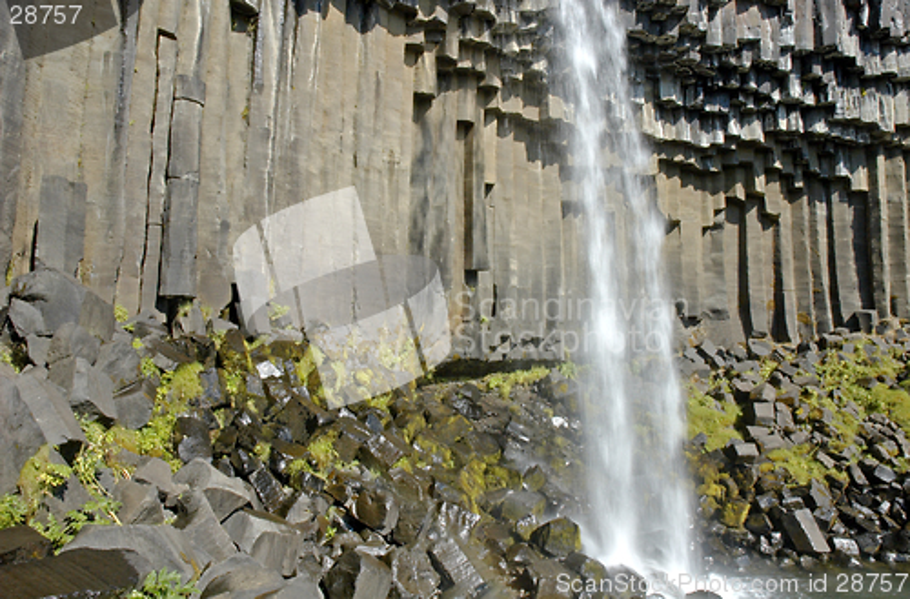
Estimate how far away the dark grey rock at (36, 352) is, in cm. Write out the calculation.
Opposite edges: (38, 335), (38, 366)
True size ~ 22.7 cm
Apparent size = 366 - 335 = 31 px
Focal length ~ 660 px
Distance from the camera = focal length * true size / apparent size = 660 * 22.7 / 31 = 483.3 cm
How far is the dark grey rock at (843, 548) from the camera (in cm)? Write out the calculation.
Opposite edges: (832, 544), (859, 548)
True size ~ 38.7 cm
Apparent size = sqrt((859 - 832)**2 + (548 - 544)**2) = 27 px
Distance from the camera = focal length * true size / apparent size = 660 * 38.7 / 27 = 946.0 cm
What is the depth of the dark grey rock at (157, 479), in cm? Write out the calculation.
Opposite edges: (138, 463), (187, 490)
True size ~ 39.8 cm
Apparent size = sqrt((187 - 138)**2 + (490 - 463)**2) = 56 px
Distance from the camera = focal length * true size / apparent size = 660 * 39.8 / 56 = 469.1 cm
